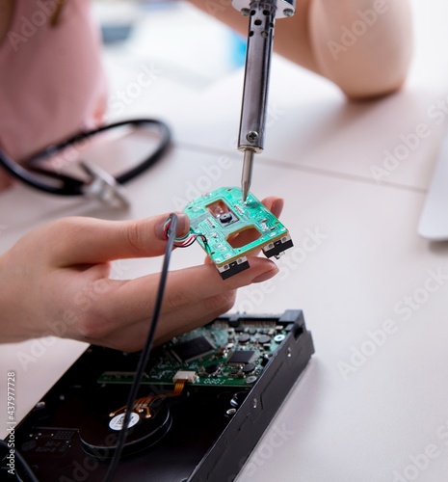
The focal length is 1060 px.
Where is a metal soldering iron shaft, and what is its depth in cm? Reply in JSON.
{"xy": [247, 173], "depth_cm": 45.3}
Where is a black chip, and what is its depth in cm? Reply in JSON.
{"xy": [193, 349], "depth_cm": 50.0}
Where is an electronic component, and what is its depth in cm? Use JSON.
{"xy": [231, 224], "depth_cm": 47.5}
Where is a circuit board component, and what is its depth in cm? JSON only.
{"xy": [212, 356], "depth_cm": 49.5}
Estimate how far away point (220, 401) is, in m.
0.468
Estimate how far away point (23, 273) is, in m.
0.528
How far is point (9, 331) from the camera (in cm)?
54.2
